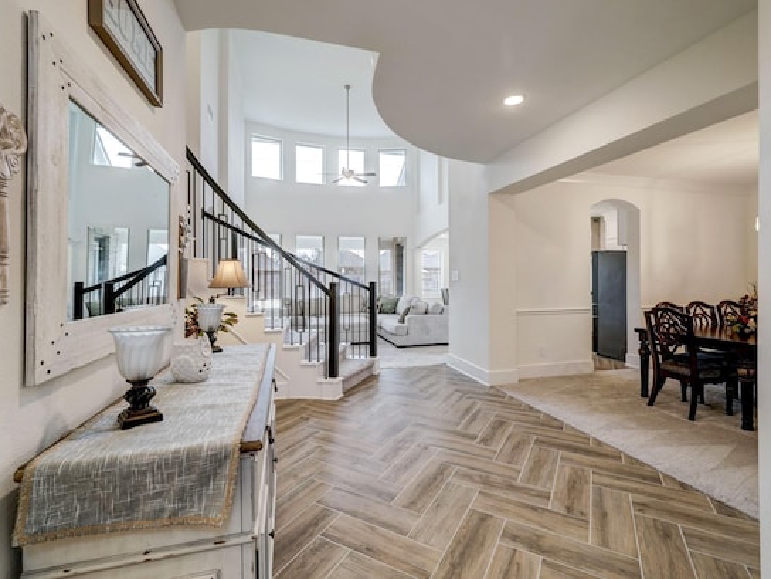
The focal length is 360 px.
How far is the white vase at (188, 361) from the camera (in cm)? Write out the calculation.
Edge pixels: (191, 337), (191, 383)
Physical span ~ 19.2 cm
Span in the image = 383 - 337 = 46 px
Distance = focal length * physical span / span in the image = 360 * 19.2 / 46 = 150.3 cm
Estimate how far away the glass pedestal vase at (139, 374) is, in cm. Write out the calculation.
Edge pixels: (139, 326), (145, 424)
Physical span ~ 28.1 cm
Span in the image = sqrt((145 - 139)**2 + (424 - 326)**2) = 98 px
Distance = focal length * physical span / span in the image = 360 * 28.1 / 98 = 103.2 cm
